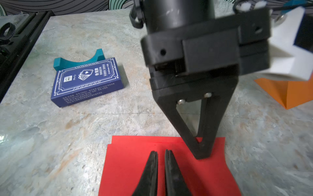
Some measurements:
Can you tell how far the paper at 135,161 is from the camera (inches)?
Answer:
about 4.3 in
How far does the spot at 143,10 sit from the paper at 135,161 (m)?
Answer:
about 0.123 m
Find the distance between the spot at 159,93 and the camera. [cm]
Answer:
about 8.2 cm
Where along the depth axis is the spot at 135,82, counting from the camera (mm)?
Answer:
about 188 mm
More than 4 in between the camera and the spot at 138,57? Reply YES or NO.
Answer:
YES
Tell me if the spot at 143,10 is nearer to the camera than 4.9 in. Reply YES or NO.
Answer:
YES
